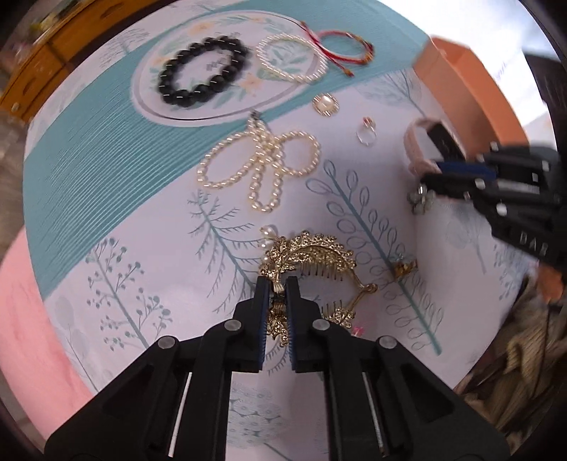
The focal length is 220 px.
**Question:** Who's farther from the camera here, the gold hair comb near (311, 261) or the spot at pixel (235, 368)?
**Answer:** the gold hair comb near (311, 261)

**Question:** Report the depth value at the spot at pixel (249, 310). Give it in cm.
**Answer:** about 9.0 cm

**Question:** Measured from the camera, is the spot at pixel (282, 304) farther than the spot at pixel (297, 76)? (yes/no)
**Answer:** no

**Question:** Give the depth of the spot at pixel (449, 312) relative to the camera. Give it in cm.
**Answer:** about 13.2 cm

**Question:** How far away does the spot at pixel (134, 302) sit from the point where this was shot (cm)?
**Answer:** about 12.6 cm

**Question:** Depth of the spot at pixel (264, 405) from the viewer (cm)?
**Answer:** about 11.8 cm

